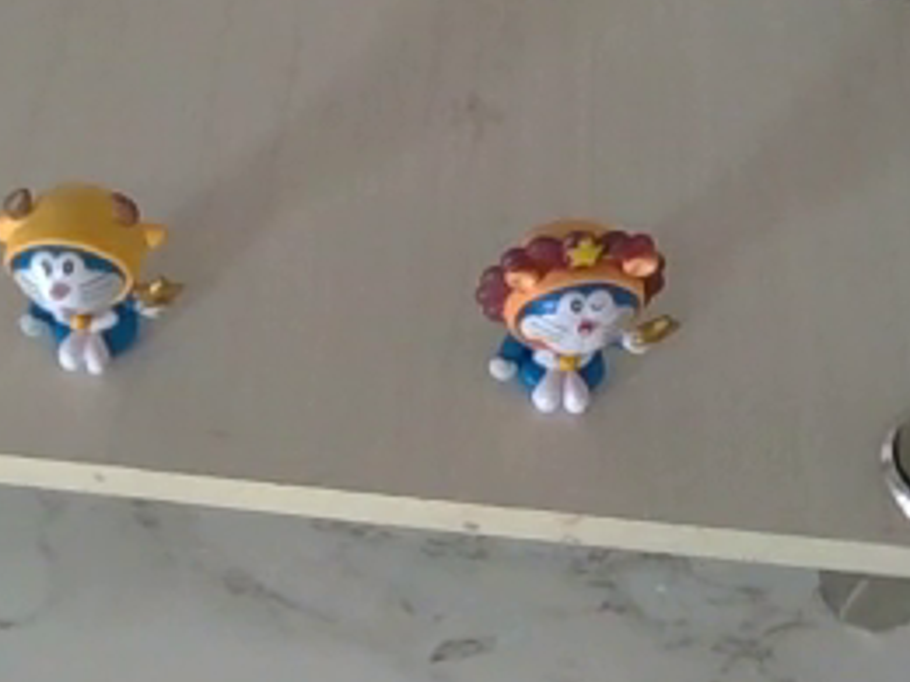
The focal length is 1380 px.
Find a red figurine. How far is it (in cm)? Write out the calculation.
Pixel: (572, 316)
Edge pixels: (514, 246), (610, 348)
Size in the image = √((610 − 514)² + (348 − 246)²) = 140 px
Real size ≈ 2.9 cm
Depth = focal length × real size ÷ size in the image = 1380 × 2.9 ÷ 140 = 28.6 cm
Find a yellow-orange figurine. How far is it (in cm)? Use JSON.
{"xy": [75, 271], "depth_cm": 28.8}
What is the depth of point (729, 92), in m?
0.355
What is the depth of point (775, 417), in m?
0.304
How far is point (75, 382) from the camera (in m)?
0.315
